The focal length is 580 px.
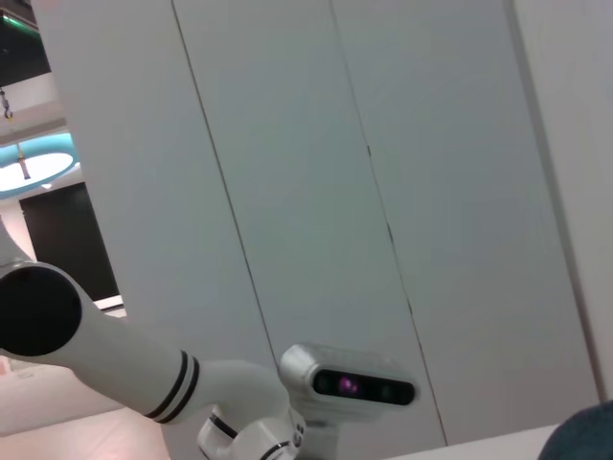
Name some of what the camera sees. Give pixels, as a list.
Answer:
- bag (587, 436)

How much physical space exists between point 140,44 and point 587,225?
41.49 inches

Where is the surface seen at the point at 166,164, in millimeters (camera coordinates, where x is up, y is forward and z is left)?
(164, 1406, 355)

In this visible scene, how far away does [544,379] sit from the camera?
125.1cm

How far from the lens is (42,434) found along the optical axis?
2943 millimetres

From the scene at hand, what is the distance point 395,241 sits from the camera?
129.2 centimetres

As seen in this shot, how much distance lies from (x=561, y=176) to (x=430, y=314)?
1.325ft

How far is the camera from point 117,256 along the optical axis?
4.825ft

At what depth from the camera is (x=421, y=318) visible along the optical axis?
1.30 m

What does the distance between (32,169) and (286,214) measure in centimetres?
299.8

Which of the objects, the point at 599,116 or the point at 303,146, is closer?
the point at 599,116

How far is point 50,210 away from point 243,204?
13.187 feet

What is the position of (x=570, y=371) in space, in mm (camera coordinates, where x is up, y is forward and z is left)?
(-294, 1235, -543)

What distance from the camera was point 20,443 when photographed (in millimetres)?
2883

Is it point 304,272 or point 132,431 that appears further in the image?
point 132,431

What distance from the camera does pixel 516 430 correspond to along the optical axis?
4.153ft

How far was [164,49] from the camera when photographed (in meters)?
1.37

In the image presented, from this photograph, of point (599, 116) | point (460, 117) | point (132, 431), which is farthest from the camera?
point (132, 431)
